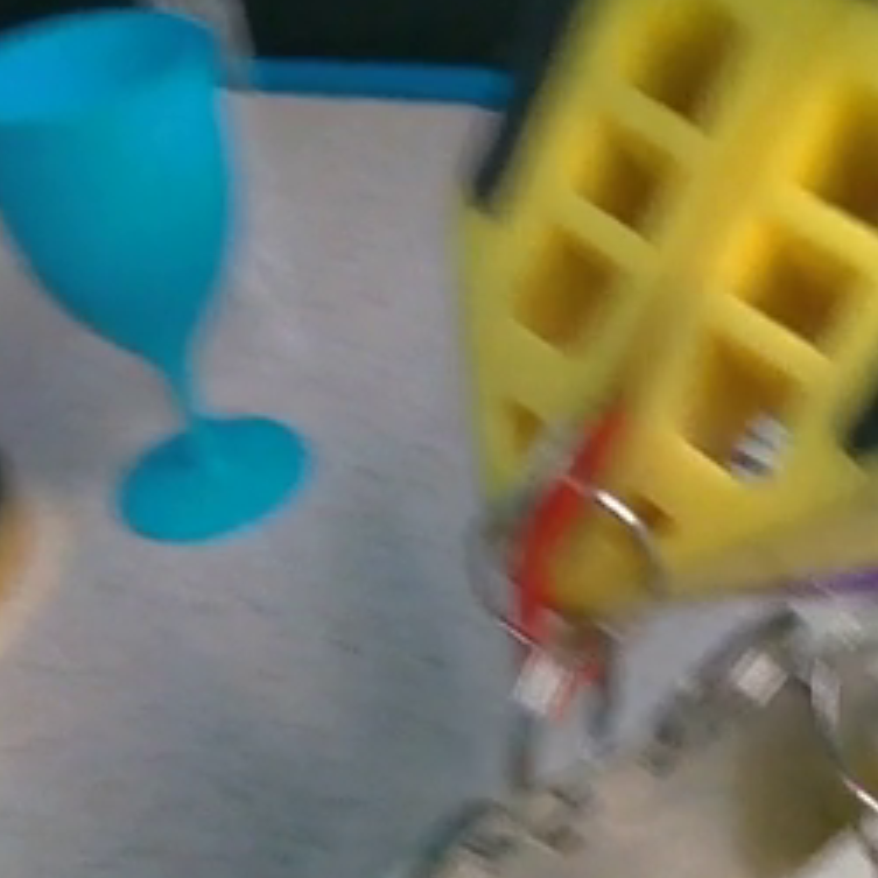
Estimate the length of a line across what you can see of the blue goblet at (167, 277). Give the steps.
Physical size ≈ 18.3 cm
Endpoints: (51, 22), (274, 509)
Size in pixels = √((274 − 51)² + (509 − 22)²) = 536 px
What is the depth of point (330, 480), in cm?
50.4
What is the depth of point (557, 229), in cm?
12.6
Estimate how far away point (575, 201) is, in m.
0.125
